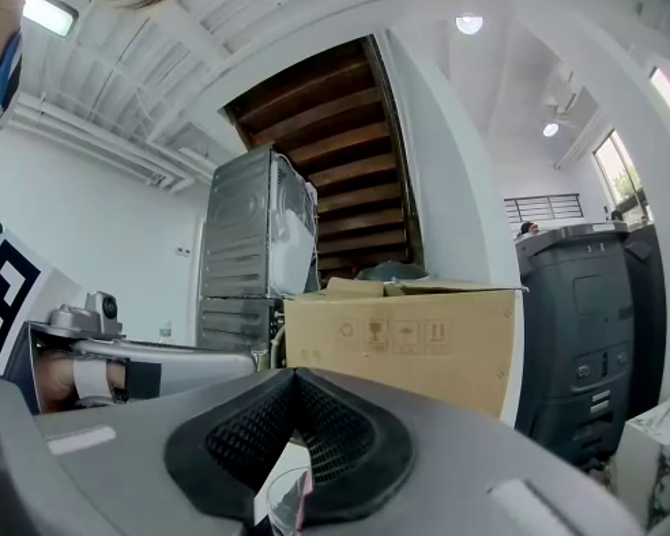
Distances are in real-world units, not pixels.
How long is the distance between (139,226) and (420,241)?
3326 mm

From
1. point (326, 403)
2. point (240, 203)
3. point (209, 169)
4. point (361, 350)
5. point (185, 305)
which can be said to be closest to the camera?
point (326, 403)

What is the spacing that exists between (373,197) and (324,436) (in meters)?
2.058

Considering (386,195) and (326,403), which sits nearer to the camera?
(326,403)

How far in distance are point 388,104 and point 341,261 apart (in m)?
1.804

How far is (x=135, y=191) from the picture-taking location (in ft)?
5.364

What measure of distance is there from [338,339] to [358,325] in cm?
5.8

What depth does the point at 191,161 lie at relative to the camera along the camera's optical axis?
5.557ft

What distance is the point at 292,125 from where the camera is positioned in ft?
4.982

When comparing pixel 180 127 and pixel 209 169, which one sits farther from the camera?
pixel 209 169

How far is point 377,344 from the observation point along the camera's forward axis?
41.9cm

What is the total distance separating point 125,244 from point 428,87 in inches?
114.15

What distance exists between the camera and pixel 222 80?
1021 mm

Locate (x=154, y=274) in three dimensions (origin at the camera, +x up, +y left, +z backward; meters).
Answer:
(-0.086, 2.102, -1.855)

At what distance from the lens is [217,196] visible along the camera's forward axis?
41.46 inches

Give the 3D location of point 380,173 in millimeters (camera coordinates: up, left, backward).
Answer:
(852, -433, -1786)

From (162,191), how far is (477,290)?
3087 mm

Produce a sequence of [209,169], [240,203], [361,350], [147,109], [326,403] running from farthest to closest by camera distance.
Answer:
1. [209,169]
2. [147,109]
3. [240,203]
4. [361,350]
5. [326,403]

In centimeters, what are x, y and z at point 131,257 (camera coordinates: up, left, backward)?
(10.4, 223.7, -161.1)

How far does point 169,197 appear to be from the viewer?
2.050m

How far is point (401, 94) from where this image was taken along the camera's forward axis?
1.452m

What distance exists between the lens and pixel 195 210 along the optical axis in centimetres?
241.8

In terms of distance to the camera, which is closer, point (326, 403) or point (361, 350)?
point (326, 403)
